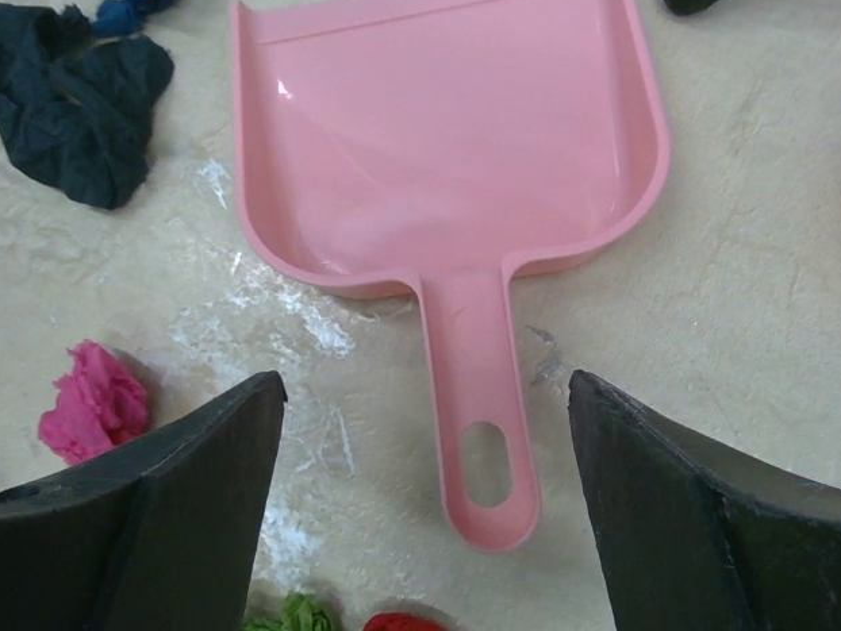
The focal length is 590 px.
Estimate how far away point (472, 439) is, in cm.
19.9
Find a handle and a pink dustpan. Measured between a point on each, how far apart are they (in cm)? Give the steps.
Handle: pixel (463, 299), depth ≈ 17.5 cm
Pink dustpan: pixel (452, 131), depth ≈ 21.5 cm
Difference across the image ≈ 6.2 cm
Depth difference = 21.5 - 17.5 = 4.0 cm
Total distance = sqrt(difference across the image^2 + depth difference^2) = sqrt(6.2^2 + 4.0^2) = 7.4 cm
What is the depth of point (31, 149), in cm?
20.8
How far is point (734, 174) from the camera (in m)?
0.202
